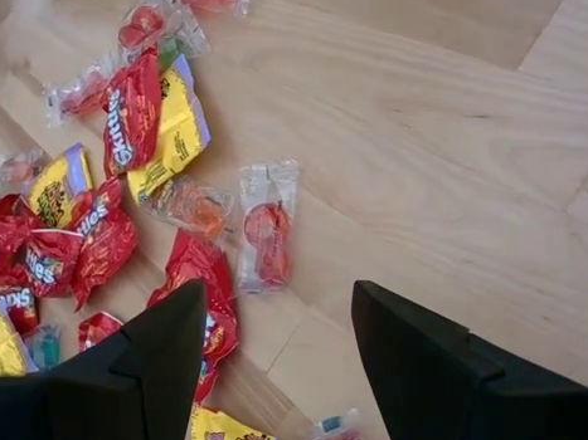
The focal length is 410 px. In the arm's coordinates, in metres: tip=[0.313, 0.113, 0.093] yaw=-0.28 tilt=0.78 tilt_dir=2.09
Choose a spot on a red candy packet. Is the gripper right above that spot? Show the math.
Red candy packet: at (103, 224)
Where the gripper would land: (389, 289)
Error right in the picture ≈ -0.187 m
Error up in the picture ≈ 0.045 m
Picture right, in the arm's axes = (cos(yaw), sin(yaw)) = (cos(-0.28), sin(-0.28)) = (0.961, -0.276)
Picture up, in the arm's axes = (-sin(yaw), cos(yaw)) = (0.276, 0.961)
Move = error right × picture right + error up × picture up = -0.187 × (0.961, -0.276) + 0.045 × (0.276, 0.961) = (-0.167, 0.095) m
Target = tip + move = (0.313, 0.113) + (-0.167, 0.095) = (0.146, 0.208) m
Length of the move = √((-0.167)² + 0.095²) = 0.192 m
Lined up (within 0.02 m)? 0.192 ≥ 0.02, so no
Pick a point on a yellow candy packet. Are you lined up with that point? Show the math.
Yellow candy packet: at (184, 136)
Where the gripper would land: (389, 289)
Error right in the picture ≈ -0.117 m
Error up in the picture ≈ 0.096 m
Picture right, in the arm's axes = (cos(yaw), sin(yaw)) = (cos(-0.28), sin(-0.28)) = (0.961, -0.276)
Picture up, in the arm's axes = (-sin(yaw), cos(yaw)) = (0.276, 0.961)
Move = error right × picture right + error up × picture up = -0.117 × (0.961, -0.276) + 0.096 × (0.276, 0.961) = (-0.086, 0.125) m
Target = tip + move = (0.313, 0.113) + (-0.086, 0.125) = (0.227, 0.238) m
Length of the move = √((-0.086)² + 0.125²) = 0.152 m
Lined up (within 0.02 m)? 0.152 ≥ 0.02, so no
